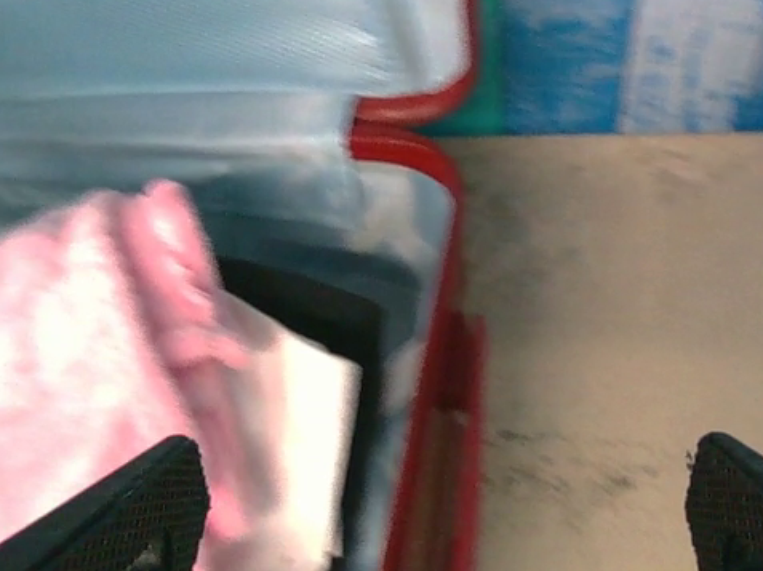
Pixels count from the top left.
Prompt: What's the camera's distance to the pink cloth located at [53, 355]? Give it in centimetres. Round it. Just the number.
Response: 24

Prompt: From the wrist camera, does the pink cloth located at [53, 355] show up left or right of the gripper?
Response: left

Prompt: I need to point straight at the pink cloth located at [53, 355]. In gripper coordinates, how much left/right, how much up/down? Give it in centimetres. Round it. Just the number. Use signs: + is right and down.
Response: [-15, 7]

